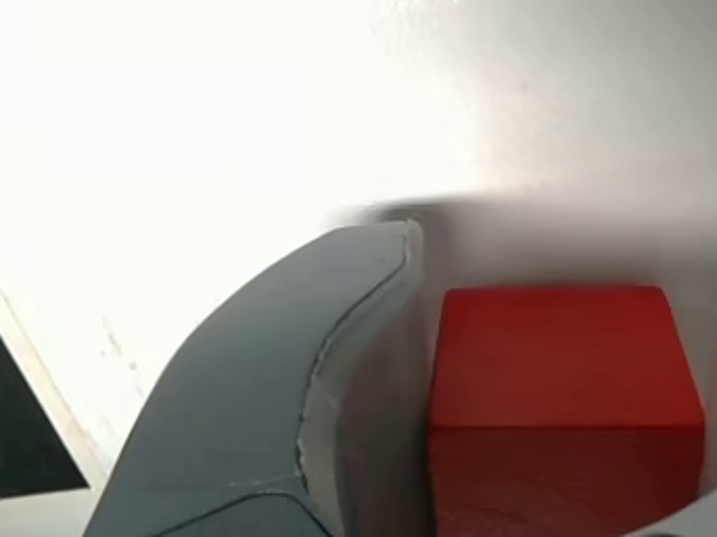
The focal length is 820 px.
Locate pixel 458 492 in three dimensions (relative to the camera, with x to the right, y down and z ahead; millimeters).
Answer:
(15, 34, 121)

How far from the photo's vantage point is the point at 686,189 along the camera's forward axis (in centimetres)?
14.0

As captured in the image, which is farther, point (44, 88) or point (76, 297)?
point (76, 297)

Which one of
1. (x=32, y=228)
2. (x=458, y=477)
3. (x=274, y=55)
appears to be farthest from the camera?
(x=32, y=228)

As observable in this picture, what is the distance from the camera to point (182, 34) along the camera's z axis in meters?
0.14

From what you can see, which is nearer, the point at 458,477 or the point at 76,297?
the point at 458,477

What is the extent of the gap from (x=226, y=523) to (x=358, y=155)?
8.4cm

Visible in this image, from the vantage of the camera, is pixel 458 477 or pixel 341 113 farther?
pixel 341 113

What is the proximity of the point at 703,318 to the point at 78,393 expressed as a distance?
0.435 feet

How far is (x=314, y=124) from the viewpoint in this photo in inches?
5.69

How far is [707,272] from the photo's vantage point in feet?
0.48

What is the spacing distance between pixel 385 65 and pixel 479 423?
0.06 meters

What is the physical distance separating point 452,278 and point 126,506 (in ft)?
0.29

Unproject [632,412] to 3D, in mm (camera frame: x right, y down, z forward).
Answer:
(39, 21, 113)

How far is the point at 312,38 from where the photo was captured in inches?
5.40

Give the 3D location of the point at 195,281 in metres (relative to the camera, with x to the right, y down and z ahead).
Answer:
(-0.032, 0.003, 0.164)

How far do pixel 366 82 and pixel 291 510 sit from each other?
0.08 metres

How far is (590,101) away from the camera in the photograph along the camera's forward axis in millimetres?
135

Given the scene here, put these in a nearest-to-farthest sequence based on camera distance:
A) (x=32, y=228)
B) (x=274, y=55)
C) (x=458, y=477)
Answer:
(x=458, y=477) < (x=274, y=55) < (x=32, y=228)

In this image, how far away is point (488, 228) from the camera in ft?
0.49

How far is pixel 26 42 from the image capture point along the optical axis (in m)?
0.14

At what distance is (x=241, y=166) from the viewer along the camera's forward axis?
0.15m
